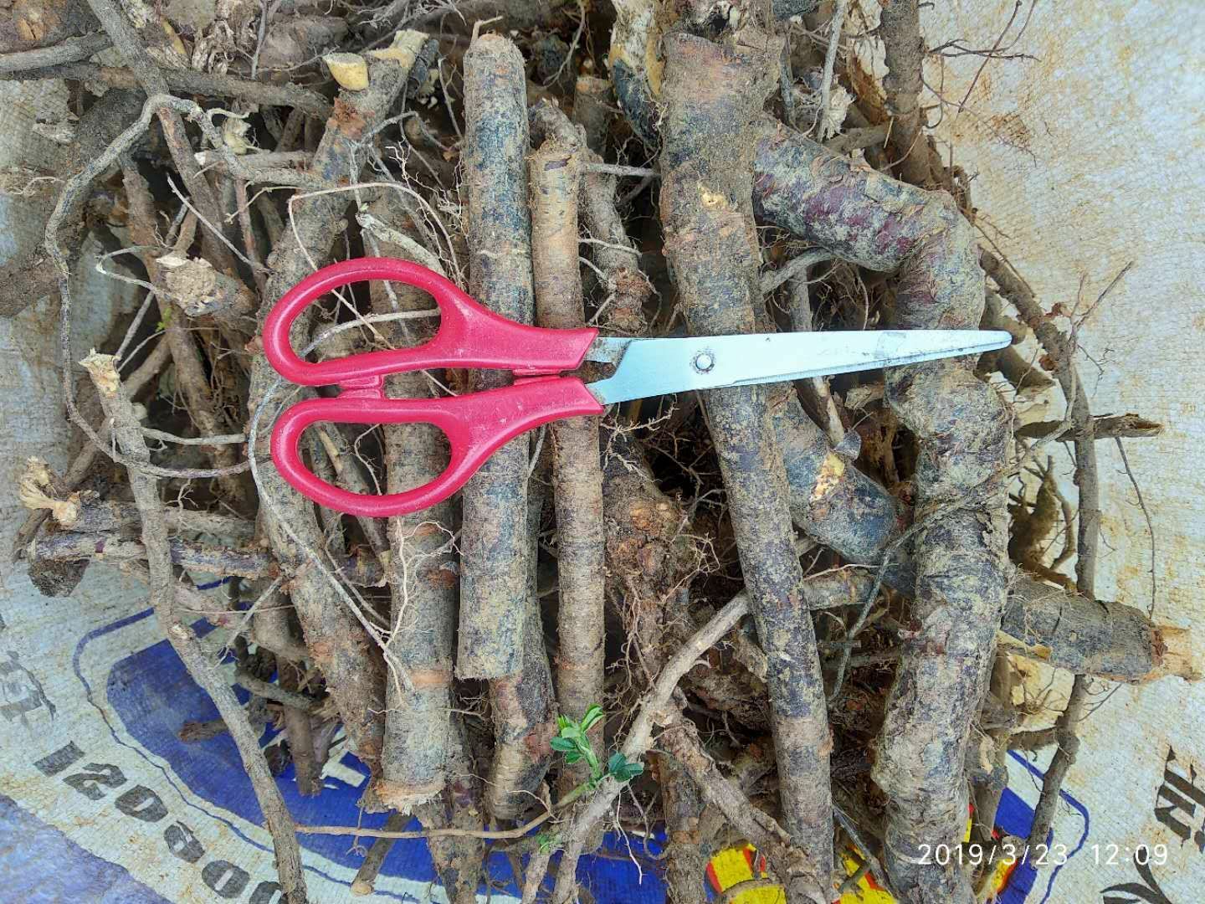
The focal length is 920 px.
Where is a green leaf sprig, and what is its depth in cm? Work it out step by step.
Location: (586, 752)
Endpoints: (557, 720), (630, 780)
Size in the image = √((630 - 557)² + (780 - 720)²) = 94 px
Physical size ≈ 2.4 cm
Depth = focal length · physical size / size in the image = 920 · 2.4 / 94 = 23.5 cm
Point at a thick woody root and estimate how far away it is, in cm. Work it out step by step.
Location: (740, 415)
Endpoints: (692, 41), (824, 867)
Size in the image = √((824 - 692)² + (867 - 41)²) = 836 px
Physical size ≈ 21.0 cm
Depth = focal length · physical size / size in the image = 920 · 21.0 / 836 = 23.1 cm
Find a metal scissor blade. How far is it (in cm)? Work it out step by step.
Location: (768, 358)
Endpoints: (591, 383), (1010, 336)
Size in the image = √((1010 - 591)² + (383 - 336)²) = 422 px
Physical size ≈ 10.2 cm
Depth = focal length · physical size / size in the image = 920 · 10.2 / 422 = 22.2 cm
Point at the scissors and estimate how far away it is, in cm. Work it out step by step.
Location: (535, 372)
Endpoints: (276, 421), (1005, 342)
Size in the image = √((1005 - 276)² + (421 - 342)²) = 733 px
Physical size ≈ 17.6 cm
Depth = focal length · physical size / size in the image = 920 · 17.6 / 733 = 22.1 cm
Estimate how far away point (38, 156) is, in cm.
27.0
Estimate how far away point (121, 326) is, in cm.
31.1
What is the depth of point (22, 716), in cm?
26.7
